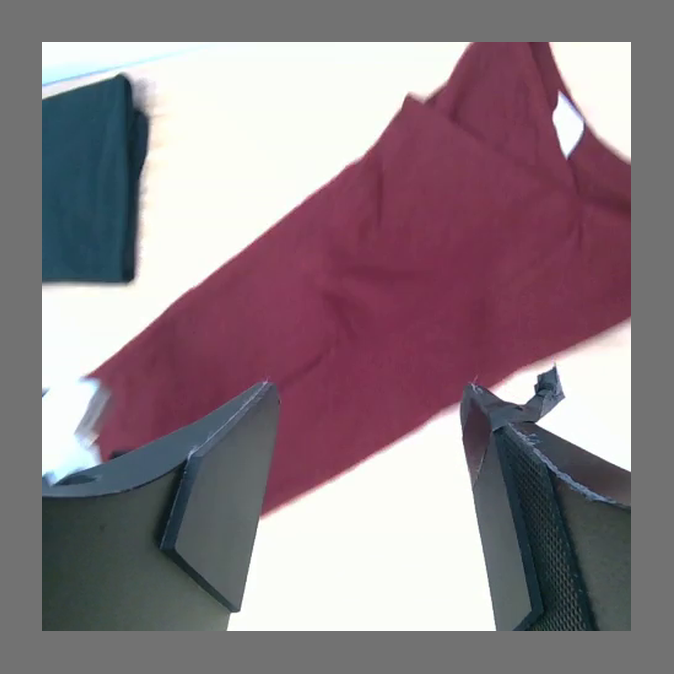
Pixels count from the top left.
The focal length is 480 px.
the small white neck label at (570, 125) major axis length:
4.3 cm
